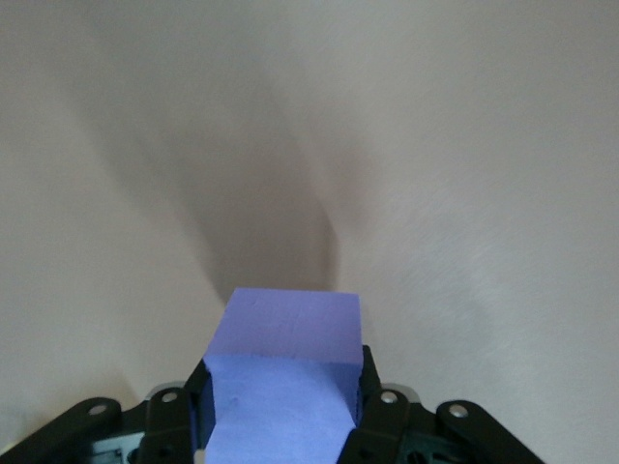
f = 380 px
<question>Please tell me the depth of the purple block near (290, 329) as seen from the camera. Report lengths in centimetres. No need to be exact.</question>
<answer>Roughly 14 centimetres</answer>
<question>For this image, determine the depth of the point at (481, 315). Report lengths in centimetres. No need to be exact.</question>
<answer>Roughly 22 centimetres</answer>
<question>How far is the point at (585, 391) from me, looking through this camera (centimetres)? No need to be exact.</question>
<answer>Roughly 23 centimetres</answer>
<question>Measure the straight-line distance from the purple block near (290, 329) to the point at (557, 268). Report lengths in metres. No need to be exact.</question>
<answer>Roughly 0.16 metres</answer>
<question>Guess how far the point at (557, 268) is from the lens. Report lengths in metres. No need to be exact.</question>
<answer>Roughly 0.20 metres</answer>
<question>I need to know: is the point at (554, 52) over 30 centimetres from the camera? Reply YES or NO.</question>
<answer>NO</answer>
